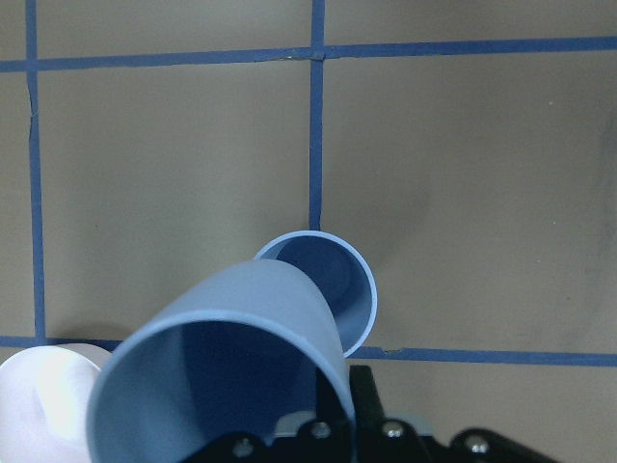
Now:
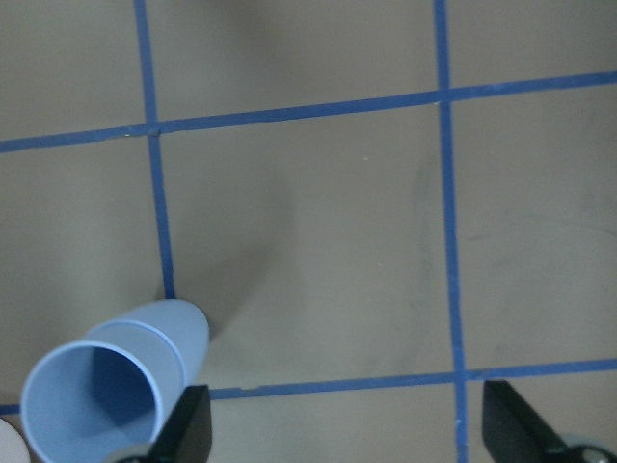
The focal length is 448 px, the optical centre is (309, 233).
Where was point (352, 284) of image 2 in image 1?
[521, 242]
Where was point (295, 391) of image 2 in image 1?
[443, 359]
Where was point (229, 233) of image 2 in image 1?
[388, 174]
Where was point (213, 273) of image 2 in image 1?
[365, 216]
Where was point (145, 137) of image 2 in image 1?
[308, 61]
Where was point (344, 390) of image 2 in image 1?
[500, 363]
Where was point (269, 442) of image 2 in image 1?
[406, 416]
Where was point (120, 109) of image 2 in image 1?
[285, 29]
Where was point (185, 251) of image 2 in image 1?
[337, 189]
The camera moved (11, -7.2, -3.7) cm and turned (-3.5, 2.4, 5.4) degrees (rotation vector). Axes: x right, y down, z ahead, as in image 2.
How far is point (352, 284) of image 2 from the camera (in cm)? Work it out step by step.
Match in image 1: (521, 242)
Lens distortion: small
Without the rotation = (521, 242) rotated by (3.5, -2.4, -5.4) degrees = (498, 196)
Disparity in x = 498 - 352 = 146 px
Pixels from centre = 498 - 309 = 189 px
Depth = (focal length · move right - pixels from centre · move ahead) / disparity = (448 · 11 - 189 · (-3.7)) / 146 = (4928 - (-699.3)) / 146 = 5627.3 / 146 = 38.5 cm
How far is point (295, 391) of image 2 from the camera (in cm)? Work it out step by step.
Match in image 1: (443, 359)
Lens distortion: small
Without the rotation = (443, 359) rotated by (3.5, -2.4, -5.4) degrees = (431, 317)
Disparity in x = 431 - 295 = 136 px
Pixels from centre = 431 - 309 = 122 px
Depth = (focal length · move right - pixels from centre · move ahead) / disparity = (448 · 11 - 122 · (-3.7)) / 136 = (4928 - (-451.4)) / 136 = 5379.4 / 136 = 39.6 cm
